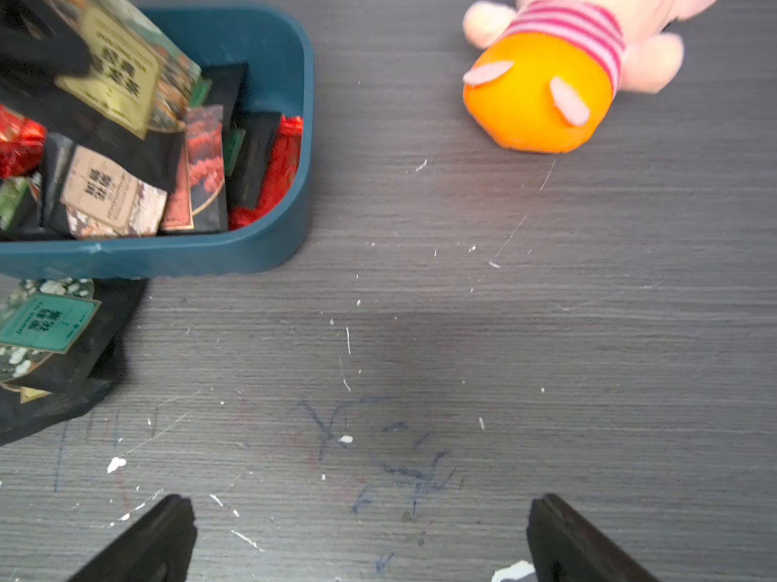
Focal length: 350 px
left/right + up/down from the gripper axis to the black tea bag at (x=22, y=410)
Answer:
Left: 197mm / down: 49mm
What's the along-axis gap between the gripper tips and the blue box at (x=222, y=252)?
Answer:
119mm
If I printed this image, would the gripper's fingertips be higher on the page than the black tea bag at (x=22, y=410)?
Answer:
No
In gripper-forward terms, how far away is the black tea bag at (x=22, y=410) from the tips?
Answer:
90mm
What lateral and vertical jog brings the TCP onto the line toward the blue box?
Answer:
Left: 81mm / up: 28mm
